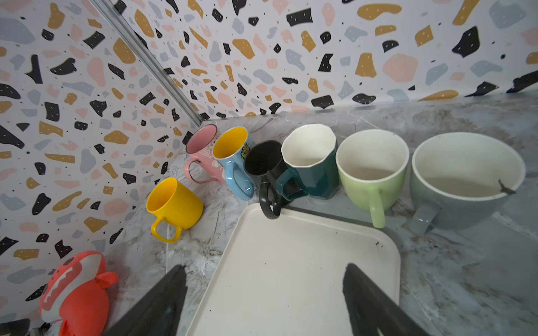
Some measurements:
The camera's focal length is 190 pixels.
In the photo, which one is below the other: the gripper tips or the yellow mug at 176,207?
The gripper tips.
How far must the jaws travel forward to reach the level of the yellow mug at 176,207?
Approx. 26.0 centimeters.
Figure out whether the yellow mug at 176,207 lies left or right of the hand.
Left.
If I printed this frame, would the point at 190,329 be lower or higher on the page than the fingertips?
Lower.
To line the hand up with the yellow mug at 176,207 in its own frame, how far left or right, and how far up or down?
Left: 18.1 centimeters, down: 16.3 centimeters.
